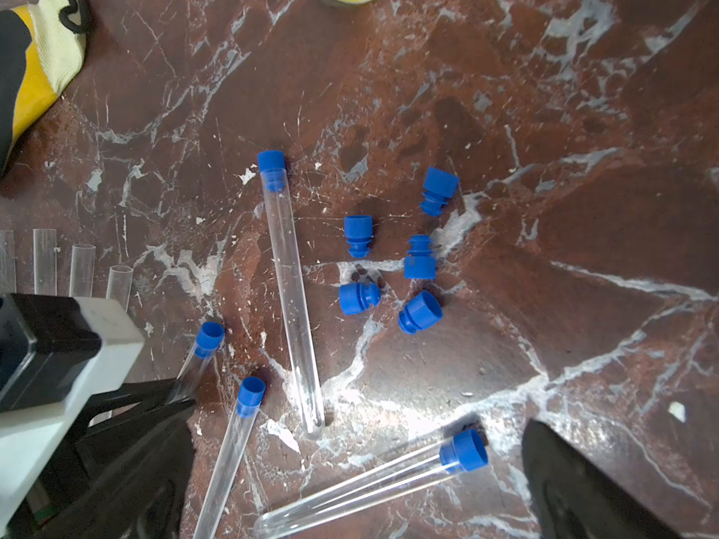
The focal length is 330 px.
Which gripper-frame move puts the fingers right at the test tube at <271, 162>? Report lengths in centimetres. Leave out the unit. Positive means right and down and forward. [-5.0, -4.0, 13.2]
gap between jaw tips and the blue stopper at <422, 313>? Report lengths in centimetres. Leave out the unit. 7.8
